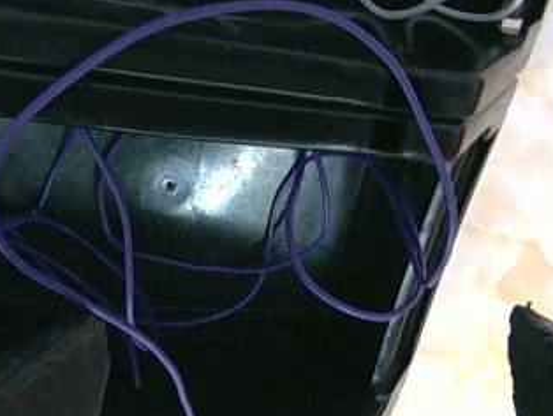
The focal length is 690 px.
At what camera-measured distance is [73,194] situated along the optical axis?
0.220 meters

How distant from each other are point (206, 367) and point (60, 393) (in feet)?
0.362

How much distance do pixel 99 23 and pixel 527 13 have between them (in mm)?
105

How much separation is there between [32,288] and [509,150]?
172mm

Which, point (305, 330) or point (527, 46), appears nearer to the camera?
point (527, 46)

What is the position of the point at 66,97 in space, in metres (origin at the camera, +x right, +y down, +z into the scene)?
(-0.038, -0.020, 0.126)

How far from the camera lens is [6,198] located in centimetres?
21.7

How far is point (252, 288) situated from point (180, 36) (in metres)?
0.139

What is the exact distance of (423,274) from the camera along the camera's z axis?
0.200 meters

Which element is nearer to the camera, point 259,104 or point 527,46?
point 259,104

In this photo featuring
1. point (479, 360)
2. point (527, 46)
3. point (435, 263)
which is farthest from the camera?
point (479, 360)

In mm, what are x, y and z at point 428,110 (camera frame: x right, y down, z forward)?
(31, -20, 139)

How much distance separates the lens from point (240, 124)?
0.443ft

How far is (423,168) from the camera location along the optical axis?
19.5 cm

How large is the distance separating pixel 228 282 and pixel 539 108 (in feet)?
0.411

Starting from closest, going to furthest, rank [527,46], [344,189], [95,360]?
1. [95,360]
2. [527,46]
3. [344,189]

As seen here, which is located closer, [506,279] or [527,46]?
[527,46]

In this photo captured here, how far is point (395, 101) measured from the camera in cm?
13.8

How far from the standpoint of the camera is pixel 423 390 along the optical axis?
0.983 ft

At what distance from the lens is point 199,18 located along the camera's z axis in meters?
0.127

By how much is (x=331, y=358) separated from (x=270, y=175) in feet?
0.222

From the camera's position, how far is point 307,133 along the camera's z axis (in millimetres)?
138

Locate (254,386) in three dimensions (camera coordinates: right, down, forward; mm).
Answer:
(-7, 58, 223)
